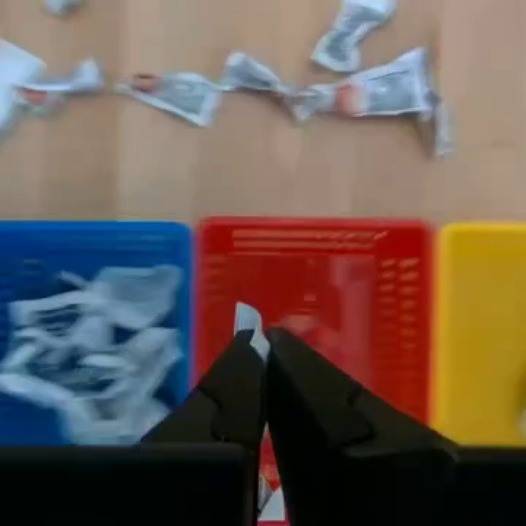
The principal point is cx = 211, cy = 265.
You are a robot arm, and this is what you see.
1. Please provide the camera-relative position of the small white packet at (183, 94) as an (x, y, z) triple in millimetres, using the convention x right, y up, z forward.
(-17, 103, 283)
